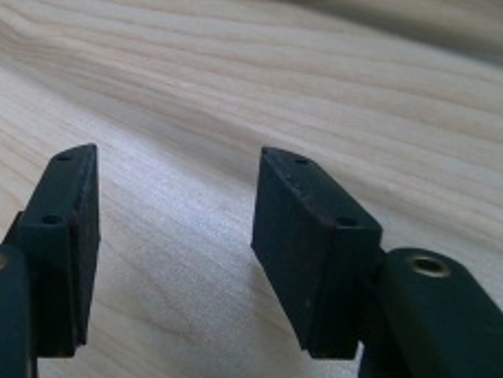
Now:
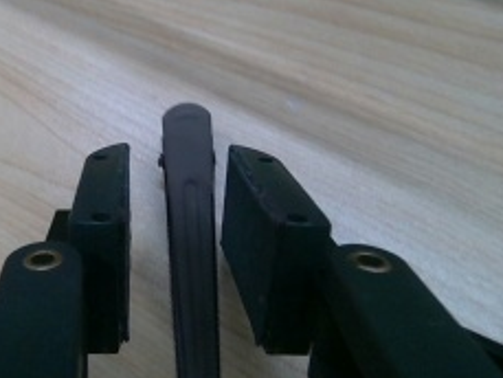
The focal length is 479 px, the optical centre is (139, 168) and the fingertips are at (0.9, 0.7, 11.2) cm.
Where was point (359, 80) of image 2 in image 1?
[460, 190]
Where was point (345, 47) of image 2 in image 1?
[439, 150]
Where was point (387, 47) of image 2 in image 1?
[488, 150]
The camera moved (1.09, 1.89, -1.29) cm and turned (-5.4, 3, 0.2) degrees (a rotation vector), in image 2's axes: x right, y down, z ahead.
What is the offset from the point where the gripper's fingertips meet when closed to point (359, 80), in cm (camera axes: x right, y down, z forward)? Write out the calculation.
In image 1: (460, 190)
Lens distortion: small
Without the rotation = (460, 190) rotated by (5.4, -3, -0.2) degrees = (425, 144)
Disparity in x = 425 - 359 = 66 px
Pixels from centre = 425 - 139 = 286 px
Depth = (focal length * move right - pixels from centre * move ahead) / disparity = (479 * 1.09 - 286 * (-1.29)) / 66 = (522.11 - (-368.94)) / 66 = 891.05 / 66 = 13.5 cm
Right of the camera = (x - centre x) * depth / focal length = (359 - 139) * 13.5 / 479 = 6.2 cm
Down from the camera = (y - centre y) * depth / focal length = (80 - 168) * 13.5 / 479 = -2.5 cm
From the fingertips = (right, down, depth) - fingertips = (6.2, -2.5, 13.5) - (0.9, 0.7, 11.2) = (5.3, -3.2, 2.3) cm
Between the fingers? no
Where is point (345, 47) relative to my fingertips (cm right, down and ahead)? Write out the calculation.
In image 1: (439, 150)
Lens distortion: small
Without the rotation = (439, 150) rotated by (5.4, -3, -0.2) degrees = (407, 105)
Disparity in x = 407 - 345 = 62 px
Pixels from centre = 407 - 139 = 268 px
Depth = (focal length * move right - pixels from centre * move ahead) / disparity = (479 * 1.09 - 268 * (-1.29)) / 62 = (522.11 - (-345.72)) / 62 = 867.83 / 62 = 14.0 cm
Right of the camera = (x - centre x) * depth / focal length = (345 - 139) * 14.0 / 479 = 6.0 cm
Down from the camera = (y - centre y) * depth / focal length = (47 - 168) * 14.0 / 479 = -3.5 cm
From the fingertips = (right, down, depth) - fingertips = (6.0, -3.5, 14.0) - (0.9, 0.7, 11.2) = (5.1, -4.2, 2.8) cm
Between the fingers? no
